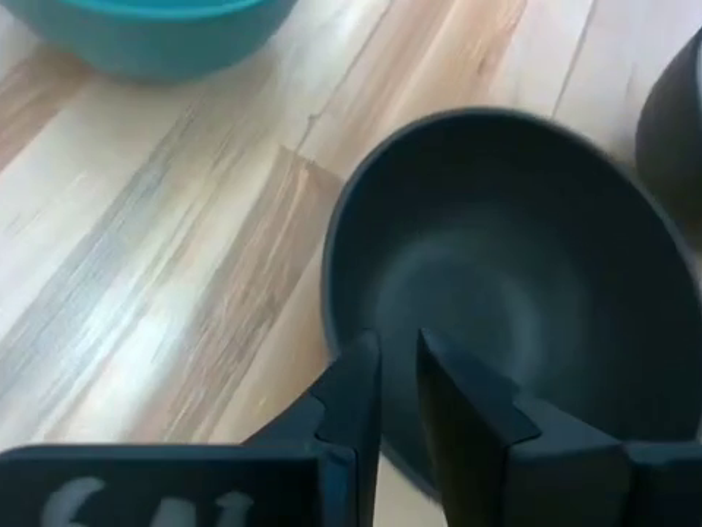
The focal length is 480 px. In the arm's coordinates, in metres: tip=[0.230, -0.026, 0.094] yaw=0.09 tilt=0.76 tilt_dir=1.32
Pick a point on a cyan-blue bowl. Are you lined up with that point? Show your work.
Cyan-blue bowl: pixel (145, 38)
Going straight down, the gripper lands at: (303, 396)
Gap right in the picture ≈ -0.073 m
Gap up in the picture ≈ 0.113 m
Picture right, in the arm's axes = (cos(yaw), sin(yaw)) = (cos(0.09), sin(0.09)) = (0.996, 0.090)
Picture up, in the arm's axes = (-sin(yaw), cos(yaw)) = (-0.090, 0.996)
Move = gap right × picture right + gap up × picture up = -0.073 × (0.996, 0.090) + 0.113 × (-0.090, 0.996) = (-0.083, 0.106) m
Target = tip + move = (0.230, -0.026) + (-0.083, 0.106) = (0.147, 0.080) m
Distance to move = √((-0.083)² + 0.106²) = 0.135 m
Lined up (within 0.02 m)? 0.135 ≥ 0.02, so no
